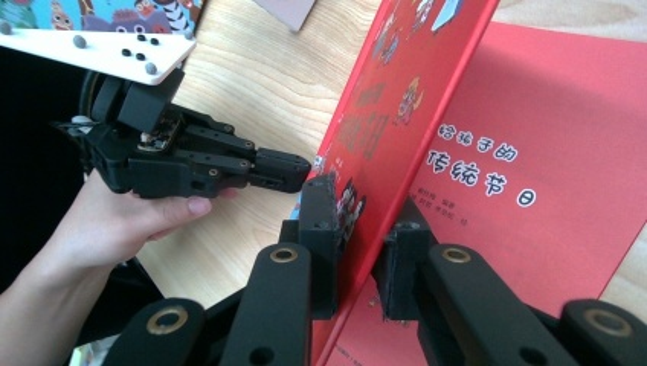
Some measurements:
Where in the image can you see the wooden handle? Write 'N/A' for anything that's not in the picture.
N/A
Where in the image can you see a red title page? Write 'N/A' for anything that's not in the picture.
533,153
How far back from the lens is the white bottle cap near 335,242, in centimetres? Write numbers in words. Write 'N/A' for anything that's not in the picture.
N/A
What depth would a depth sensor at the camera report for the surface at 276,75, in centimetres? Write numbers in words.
Twenty-eight centimetres.
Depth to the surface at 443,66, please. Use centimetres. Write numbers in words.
Seven centimetres.
